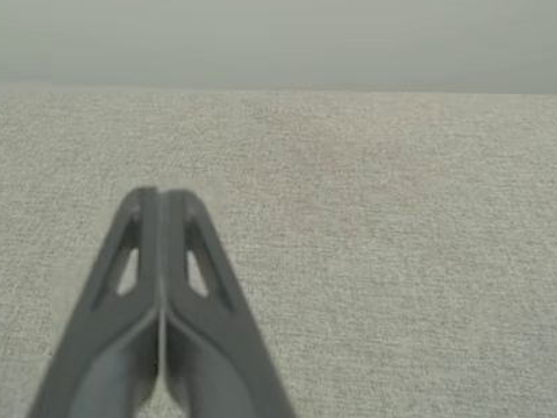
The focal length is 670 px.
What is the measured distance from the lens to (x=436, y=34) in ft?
1.98

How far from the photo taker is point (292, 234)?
307 millimetres

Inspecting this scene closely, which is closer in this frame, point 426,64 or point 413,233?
point 413,233

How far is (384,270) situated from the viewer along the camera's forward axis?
293mm

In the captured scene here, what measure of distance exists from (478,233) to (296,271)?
3.37 inches

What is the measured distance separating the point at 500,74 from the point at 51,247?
1.531 ft

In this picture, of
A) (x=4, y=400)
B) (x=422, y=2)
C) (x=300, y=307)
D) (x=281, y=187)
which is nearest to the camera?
(x=4, y=400)

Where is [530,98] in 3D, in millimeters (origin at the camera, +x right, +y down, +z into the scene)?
(150, -68, 441)

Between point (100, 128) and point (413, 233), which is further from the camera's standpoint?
point (100, 128)

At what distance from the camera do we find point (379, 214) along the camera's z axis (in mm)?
324

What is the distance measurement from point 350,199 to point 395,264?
4.6 cm

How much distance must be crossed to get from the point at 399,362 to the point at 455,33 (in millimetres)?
414

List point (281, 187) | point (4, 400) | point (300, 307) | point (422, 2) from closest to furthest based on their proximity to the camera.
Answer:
point (4, 400), point (300, 307), point (281, 187), point (422, 2)

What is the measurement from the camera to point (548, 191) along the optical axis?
1.149 ft

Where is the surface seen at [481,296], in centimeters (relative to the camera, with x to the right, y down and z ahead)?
(7.7, 3.3, 28.8)

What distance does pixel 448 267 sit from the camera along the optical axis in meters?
0.30

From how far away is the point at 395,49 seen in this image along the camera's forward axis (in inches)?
24.11

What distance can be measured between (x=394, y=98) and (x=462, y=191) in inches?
4.06

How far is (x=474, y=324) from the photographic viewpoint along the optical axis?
276 millimetres

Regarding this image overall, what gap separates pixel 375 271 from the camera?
11.54 inches

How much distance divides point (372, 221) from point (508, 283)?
0.06 metres

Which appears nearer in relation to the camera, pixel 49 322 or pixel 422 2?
pixel 49 322

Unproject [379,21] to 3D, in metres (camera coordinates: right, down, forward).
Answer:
(0.085, -0.162, 0.596)
